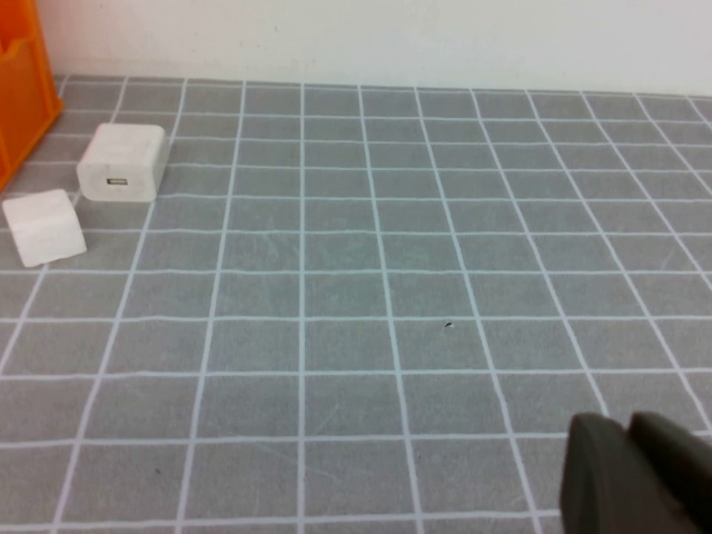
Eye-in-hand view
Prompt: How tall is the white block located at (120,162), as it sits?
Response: 3 centimeters

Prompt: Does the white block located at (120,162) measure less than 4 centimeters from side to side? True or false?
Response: false

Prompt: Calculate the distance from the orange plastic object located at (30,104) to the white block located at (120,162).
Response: 10 centimeters

